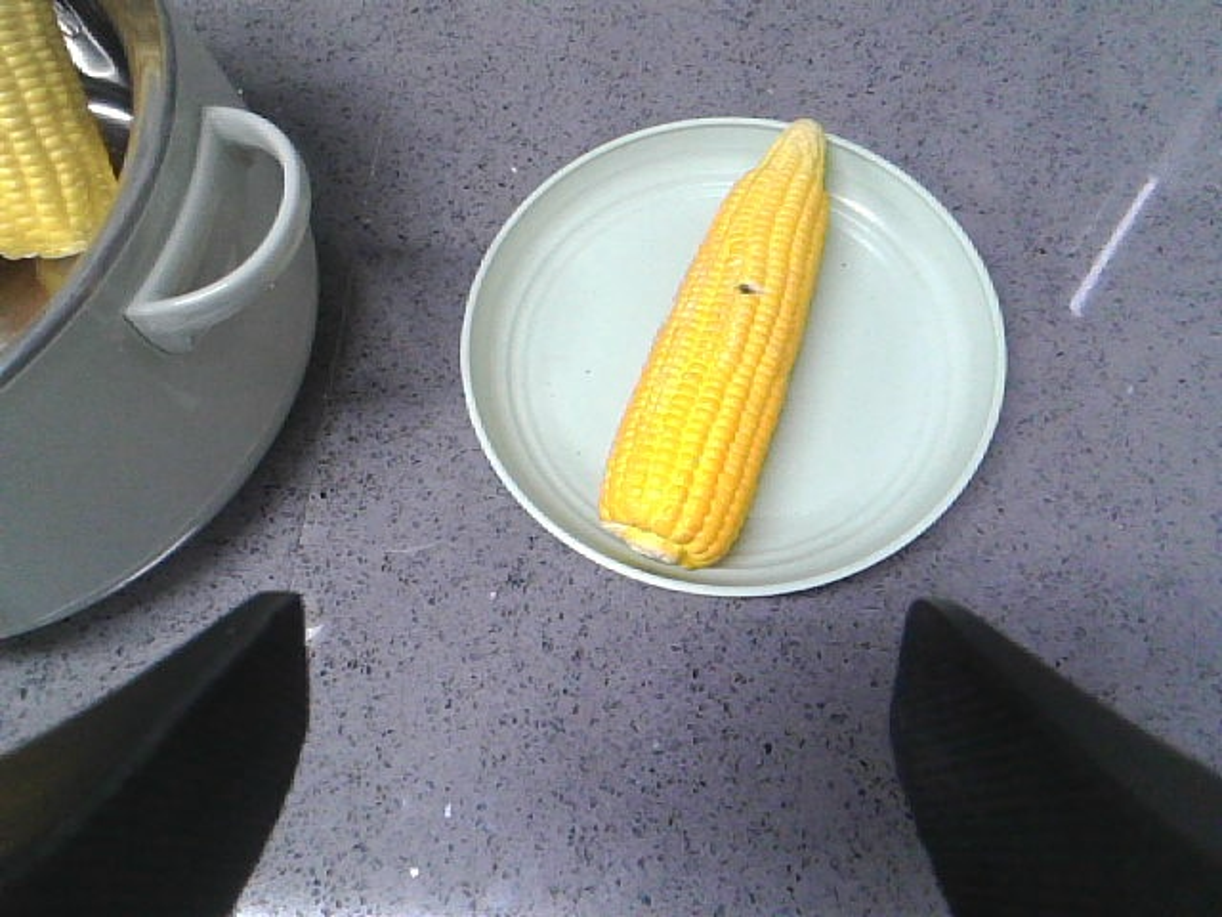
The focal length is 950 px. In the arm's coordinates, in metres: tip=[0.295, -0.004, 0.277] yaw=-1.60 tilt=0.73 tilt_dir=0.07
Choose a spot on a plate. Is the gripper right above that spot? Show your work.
Plate: at (892, 405)
Going straight down, the gripper lands at: (655, 741)
Error right in the picture ≈ 0.088 m
Error up in the picture ≈ 0.119 m
Picture right, in the arm's axes = (cos(yaw), sin(yaw)) = (cos(-1.60), sin(-1.60)) = (-0.029, -1.000)
Picture up, in the arm's axes = (-sin(yaw), cos(yaw)) = (1.000, -0.029)
Move = error right × picture right + error up × picture up = 0.088 × (-0.029, -1.000) + 0.119 × (1.000, -0.029) = (0.116, -0.091) m
Target = tip + move = (0.295, -0.004) + (0.116, -0.091) = (0.411, -0.095) m
Length of the move = √(0.116² + (-0.091)²) = 0.147 m
Lined up (within 0.02 m)? 0.147 ≥ 0.02, so no
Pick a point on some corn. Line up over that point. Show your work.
Corn: at (697, 425)
Going straight down, the gripper lands at: (655, 741)
Error right in the picture ≈ 0.015 m
Error up in the picture ≈ 0.096 m
Picture right, in the arm's axes = (cos(yaw), sin(yaw)) = (cos(-1.60), sin(-1.60)) = (-0.029, -1.000)
Picture up, in the arm's axes = (-sin(yaw), cos(yaw)) = (1.000, -0.029)
Move = error right × picture right + error up × picture up = 0.015 × (-0.029, -1.000) + 0.096 × (1.000, -0.029) = (0.096, -0.018) m
Target = tip + move = (0.295, -0.004) + (0.096, -0.018) = (0.391, -0.022) m
Length of the move = √(0.096² + (-0.018)²) = 0.098 m
Lined up already (within 0.02 m)? 0.098 ≥ 0.02, so no
